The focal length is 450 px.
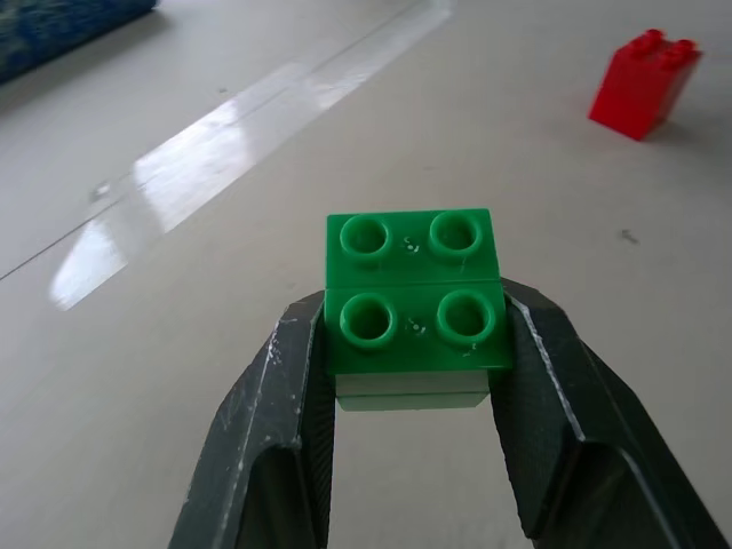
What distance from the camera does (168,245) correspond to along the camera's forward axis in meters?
0.208

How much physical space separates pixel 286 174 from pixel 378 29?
0.166 meters

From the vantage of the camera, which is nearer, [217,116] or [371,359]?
[371,359]

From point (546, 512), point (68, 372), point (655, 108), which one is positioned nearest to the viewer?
point (546, 512)

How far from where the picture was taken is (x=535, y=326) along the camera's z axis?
7.1 cm

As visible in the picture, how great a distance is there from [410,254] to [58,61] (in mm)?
392

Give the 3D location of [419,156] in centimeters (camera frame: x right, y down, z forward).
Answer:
(2.7, -6.2, 23.1)

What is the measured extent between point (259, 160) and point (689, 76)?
0.222 metres

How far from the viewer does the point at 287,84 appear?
29.2cm

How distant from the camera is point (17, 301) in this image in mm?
193

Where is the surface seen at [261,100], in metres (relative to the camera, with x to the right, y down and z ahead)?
(-0.066, -0.111, 0.283)

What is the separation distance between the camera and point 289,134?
0.841ft

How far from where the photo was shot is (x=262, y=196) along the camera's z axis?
225 mm

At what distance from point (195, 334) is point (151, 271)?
0.045 metres

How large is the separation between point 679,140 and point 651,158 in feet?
0.075

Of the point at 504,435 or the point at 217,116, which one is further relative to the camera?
the point at 217,116

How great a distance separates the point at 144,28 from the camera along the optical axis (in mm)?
368

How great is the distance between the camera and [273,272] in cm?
19.1

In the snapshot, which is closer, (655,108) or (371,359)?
(371,359)

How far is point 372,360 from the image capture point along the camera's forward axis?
0.078m

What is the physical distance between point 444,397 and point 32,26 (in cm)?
36.6

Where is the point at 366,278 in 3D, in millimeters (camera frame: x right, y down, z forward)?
(0, 0, 84)

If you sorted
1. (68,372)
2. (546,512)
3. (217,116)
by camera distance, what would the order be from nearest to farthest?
(546,512) < (68,372) < (217,116)
